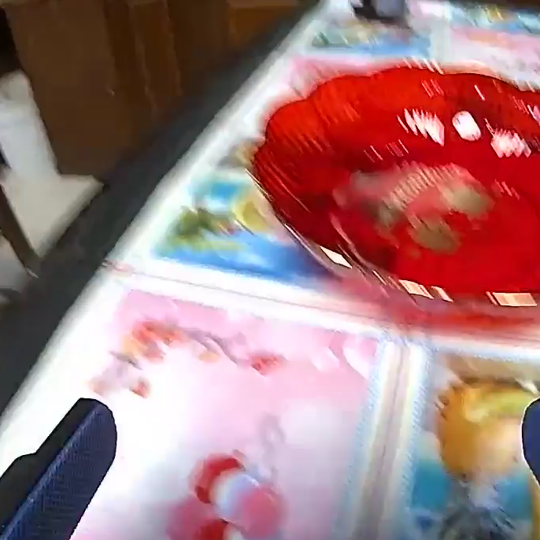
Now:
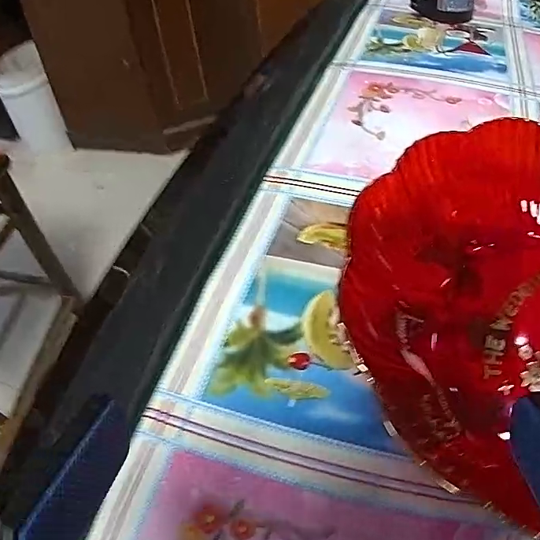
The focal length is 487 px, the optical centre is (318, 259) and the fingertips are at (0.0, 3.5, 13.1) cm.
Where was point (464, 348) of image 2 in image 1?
[362, 217]
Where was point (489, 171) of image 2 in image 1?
[385, 98]
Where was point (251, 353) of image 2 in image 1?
[193, 226]
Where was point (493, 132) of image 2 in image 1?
[390, 74]
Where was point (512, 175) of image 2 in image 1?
[404, 100]
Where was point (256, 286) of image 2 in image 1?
[200, 186]
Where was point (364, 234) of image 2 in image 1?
[275, 130]
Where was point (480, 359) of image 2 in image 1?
[376, 225]
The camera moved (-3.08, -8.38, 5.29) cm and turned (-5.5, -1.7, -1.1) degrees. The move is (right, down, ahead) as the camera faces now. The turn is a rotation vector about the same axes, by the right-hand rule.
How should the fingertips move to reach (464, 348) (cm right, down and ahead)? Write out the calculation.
In image 1: (362, 217)
Lens distortion: small
Without the rotation = (362, 217) rotated by (5.5, 1.7, 1.1) degrees = (379, 170)
Shift in y = 170 - 348 = -178 px
Pixels from centre = 170 - 259 = -89 px
Depth = (focal length * move down - pixels from centre * move ahead) / shift = (487 * (-8.38) - (-89) * 5.29) / (-178) = (-4081.06 - (-470.81)) / (-178) = -3610.25 / (-178) = 20.3 cm
Right of the camera ≈ 6.4 cm
Down from the camera ≈ 3.9 cm
From the fingertips = (right, down, depth) - fingertips = (6.4, 3.9, 20.3) - (0.0, 3.5, 13.1) = (6.4, 0.4, 7.2) cm
If I closed now, would that point be between the fingertips? no
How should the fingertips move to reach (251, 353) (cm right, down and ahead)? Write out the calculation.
In image 1: (193, 226)
Lens distortion: small
Without the rotation = (193, 226) rotated by (5.5, 1.7, 1.1) degrees = (208, 177)
Shift in y = 177 - 353 = -176 px
Pixels from centre = 177 - 259 = -82 px
Depth = (focal length * move down - pixels from centre * move ahead) / shift = (487 * (-8.38) - (-82) * 5.29) / (-176) = (-4081.06 - (-433.78)) / (-176) = -3647.28 / (-176) = 20.7 cm
Right of the camera = (x - centre x) * depth / focal length = (251 - 318) * 20.7 / 487 = -2.8 cm
Down from the camera = (y - centre y) * depth / focal length = (353 - 259) * 20.7 / 487 = 4.0 cm
From the fingertips = (right, down, depth) - fingertips = (-2.8, 4.0, 20.7) - (0.0, 3.5, 13.1) = (-2.8, 0.5, 7.6) cm
If I closed now, would that point be between the fingertips? no
